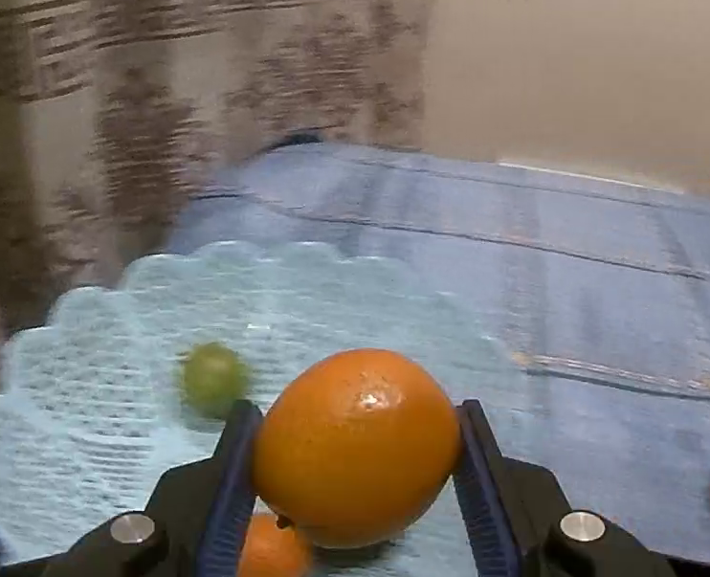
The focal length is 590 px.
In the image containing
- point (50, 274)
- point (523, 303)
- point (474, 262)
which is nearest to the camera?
point (50, 274)

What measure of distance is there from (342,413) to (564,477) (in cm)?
19.1

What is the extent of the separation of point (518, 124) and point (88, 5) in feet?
3.32

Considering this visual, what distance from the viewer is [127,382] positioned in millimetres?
269

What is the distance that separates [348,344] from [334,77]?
51.3cm

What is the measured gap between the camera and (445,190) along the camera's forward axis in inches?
19.27

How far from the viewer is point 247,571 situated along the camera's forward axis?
17.8 centimetres

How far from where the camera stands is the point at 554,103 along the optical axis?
3.585ft

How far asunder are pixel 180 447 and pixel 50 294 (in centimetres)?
13.0

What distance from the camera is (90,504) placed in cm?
21.6

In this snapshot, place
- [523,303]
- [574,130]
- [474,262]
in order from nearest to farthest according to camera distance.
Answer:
[523,303] → [474,262] → [574,130]

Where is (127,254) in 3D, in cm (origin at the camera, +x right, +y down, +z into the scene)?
(-19.0, -2.8, 46.7)

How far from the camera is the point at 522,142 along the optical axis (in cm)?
115.1

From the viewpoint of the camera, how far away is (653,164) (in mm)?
1092

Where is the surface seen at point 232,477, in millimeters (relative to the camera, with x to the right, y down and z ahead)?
(-20, 32, 94)

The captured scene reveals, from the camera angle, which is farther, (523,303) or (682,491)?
(523,303)

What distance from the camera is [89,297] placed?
0.864ft

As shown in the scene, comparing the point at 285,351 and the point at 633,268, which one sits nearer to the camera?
the point at 285,351

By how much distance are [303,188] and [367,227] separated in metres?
0.08

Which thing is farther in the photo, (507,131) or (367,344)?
(507,131)

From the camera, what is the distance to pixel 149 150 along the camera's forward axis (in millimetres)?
435

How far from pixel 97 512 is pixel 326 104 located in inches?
24.21

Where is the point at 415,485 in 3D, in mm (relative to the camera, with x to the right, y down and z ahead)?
(11, 36, 102)
